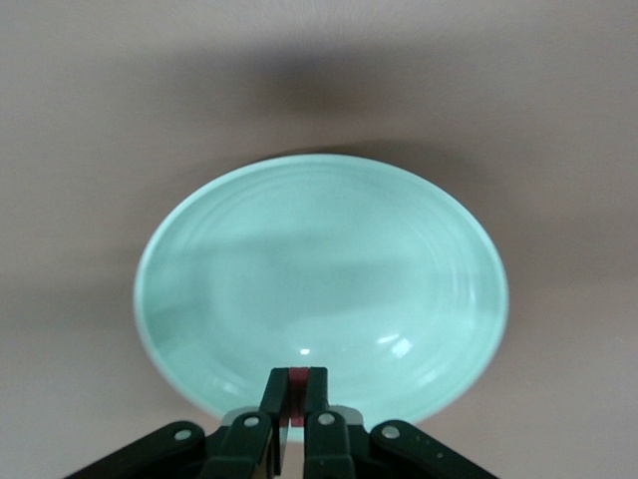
Is the surface at (457, 75) less than 7.3 cm away from where the picture was taken? Reply YES or NO.
Answer: NO.
Between the surface at (263, 368) and the surface at (250, 256), which is further from where the shot was taken?
Answer: The surface at (263, 368).
So is the surface at (515, 270) further from the camera than 10 cm, would you say? Reply YES or NO.
Answer: YES.
Give me the range from the camera to the surface at (516, 329). [cm] No need to be exact.
Answer: 25 cm.
The surface at (530, 263) is how far from the camera (cm)? No need to be exact.
Answer: 22 cm.
How far off is the surface at (127, 349) from whoever took this picture (cm)? No need to be exact.
Answer: 25 cm.
What distance is there between the surface at (127, 349) and the surface at (263, 368) (cm)? No need to be exact.
Answer: 9 cm.
Report the point-to-point distance between the surface at (250, 256) and the surface at (530, 263). [cm] No need to be exact.
Answer: 16 cm.
